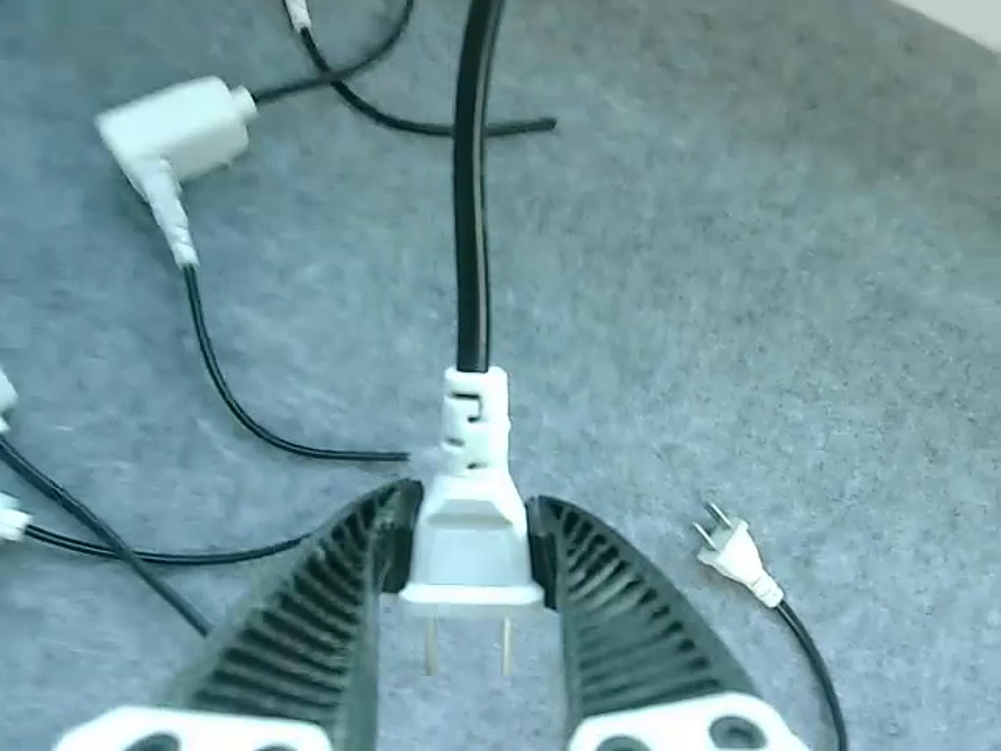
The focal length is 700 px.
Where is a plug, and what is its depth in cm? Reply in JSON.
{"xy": [728, 551], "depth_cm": 30.4}
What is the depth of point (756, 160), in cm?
35.0
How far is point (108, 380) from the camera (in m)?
0.27
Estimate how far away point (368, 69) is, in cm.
31.4
